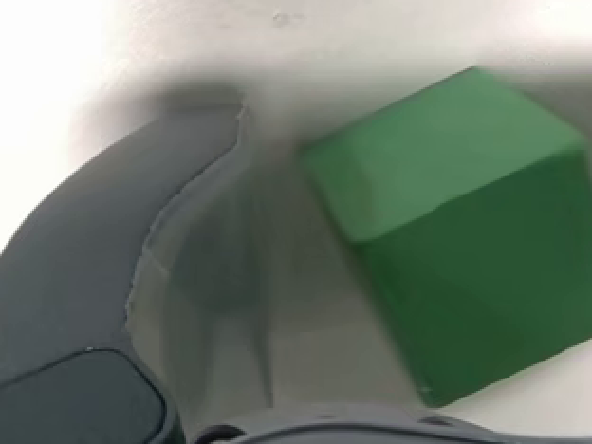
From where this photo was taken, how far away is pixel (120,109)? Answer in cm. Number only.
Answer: 13.3
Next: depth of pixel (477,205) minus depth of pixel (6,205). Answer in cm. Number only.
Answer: -2.1
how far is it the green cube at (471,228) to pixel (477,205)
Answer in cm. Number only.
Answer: 0.4
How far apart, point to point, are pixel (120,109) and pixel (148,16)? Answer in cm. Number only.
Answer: 1.8
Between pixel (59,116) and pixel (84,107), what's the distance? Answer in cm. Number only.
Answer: 0.5
